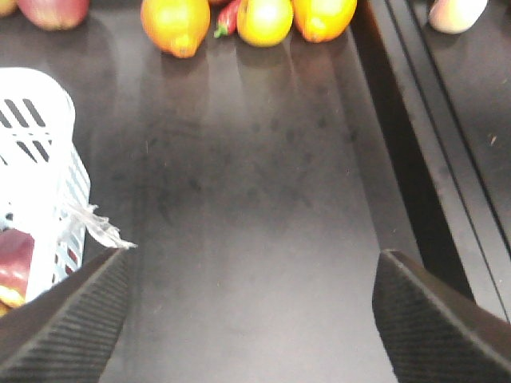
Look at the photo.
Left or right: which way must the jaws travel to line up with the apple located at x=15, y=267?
left
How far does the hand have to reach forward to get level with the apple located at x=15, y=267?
19.5 cm
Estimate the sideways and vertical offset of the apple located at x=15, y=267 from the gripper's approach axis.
20.8 cm to the left / 12.7 cm down
